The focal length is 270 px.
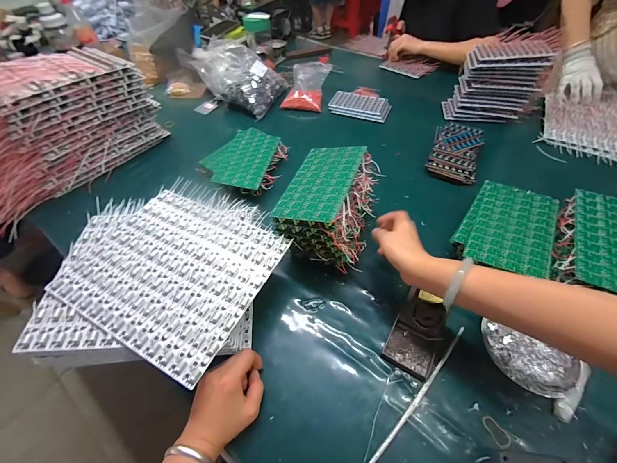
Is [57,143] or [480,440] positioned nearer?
[480,440]

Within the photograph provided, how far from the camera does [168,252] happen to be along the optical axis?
44.2 cm

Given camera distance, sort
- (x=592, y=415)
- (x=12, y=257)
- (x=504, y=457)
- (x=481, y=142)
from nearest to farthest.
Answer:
1. (x=504, y=457)
2. (x=592, y=415)
3. (x=481, y=142)
4. (x=12, y=257)

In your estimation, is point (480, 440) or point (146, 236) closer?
point (480, 440)

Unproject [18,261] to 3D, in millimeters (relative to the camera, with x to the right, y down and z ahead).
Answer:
(-1305, 134, 1228)

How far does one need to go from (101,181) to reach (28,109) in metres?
0.185

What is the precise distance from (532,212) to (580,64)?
2.235 feet

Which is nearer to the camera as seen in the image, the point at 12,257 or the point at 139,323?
the point at 139,323

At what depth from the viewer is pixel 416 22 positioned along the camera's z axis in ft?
3.747

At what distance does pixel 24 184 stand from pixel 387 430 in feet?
2.712

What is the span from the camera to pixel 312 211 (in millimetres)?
419

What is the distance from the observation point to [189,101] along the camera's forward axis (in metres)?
0.968

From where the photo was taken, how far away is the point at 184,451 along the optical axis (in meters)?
0.319

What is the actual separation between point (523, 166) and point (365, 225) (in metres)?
0.642

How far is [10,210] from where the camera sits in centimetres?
57.7

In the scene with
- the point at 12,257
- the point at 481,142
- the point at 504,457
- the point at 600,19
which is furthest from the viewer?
the point at 12,257

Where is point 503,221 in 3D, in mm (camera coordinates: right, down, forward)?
(337, -17, 478)

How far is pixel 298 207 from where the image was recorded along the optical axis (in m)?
0.436

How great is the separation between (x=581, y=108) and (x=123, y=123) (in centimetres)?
126.4

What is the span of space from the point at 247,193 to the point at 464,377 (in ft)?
1.713

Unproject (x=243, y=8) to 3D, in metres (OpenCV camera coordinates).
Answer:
(-0.265, -0.902, 1.115)

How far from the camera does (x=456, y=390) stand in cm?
38.8

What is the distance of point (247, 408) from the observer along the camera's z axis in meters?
0.352
